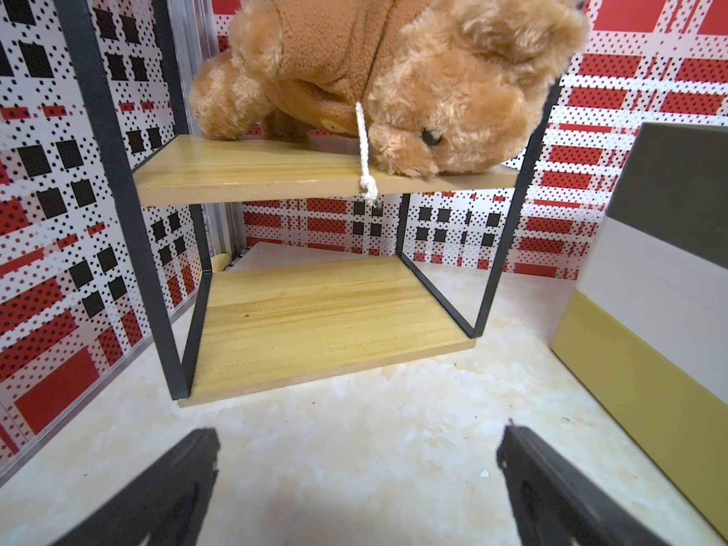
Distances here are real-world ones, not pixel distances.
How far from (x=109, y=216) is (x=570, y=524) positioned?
1.396 feet

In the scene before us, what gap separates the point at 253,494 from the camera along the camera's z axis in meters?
0.207

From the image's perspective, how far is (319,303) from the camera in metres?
0.371

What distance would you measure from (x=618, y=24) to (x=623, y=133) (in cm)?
12.6

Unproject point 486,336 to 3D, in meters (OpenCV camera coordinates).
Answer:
(0.142, 0.069, 0.360)

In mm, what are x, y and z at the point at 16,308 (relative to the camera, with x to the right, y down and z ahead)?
(-291, 27, 250)

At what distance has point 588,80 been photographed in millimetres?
399

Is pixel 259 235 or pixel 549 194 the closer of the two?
pixel 549 194

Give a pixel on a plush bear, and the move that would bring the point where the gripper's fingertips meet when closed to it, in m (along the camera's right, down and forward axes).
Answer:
(390, 81), offset (0.018, -0.164, 0.098)

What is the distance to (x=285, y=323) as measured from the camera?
0.338 meters

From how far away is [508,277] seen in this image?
0.480m

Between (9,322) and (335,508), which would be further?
(9,322)

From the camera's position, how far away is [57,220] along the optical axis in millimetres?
274

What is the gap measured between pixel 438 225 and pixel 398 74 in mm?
346

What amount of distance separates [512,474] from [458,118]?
172 mm

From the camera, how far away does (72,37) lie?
0.437ft

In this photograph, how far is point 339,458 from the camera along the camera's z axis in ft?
0.758

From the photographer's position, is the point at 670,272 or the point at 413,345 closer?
the point at 670,272
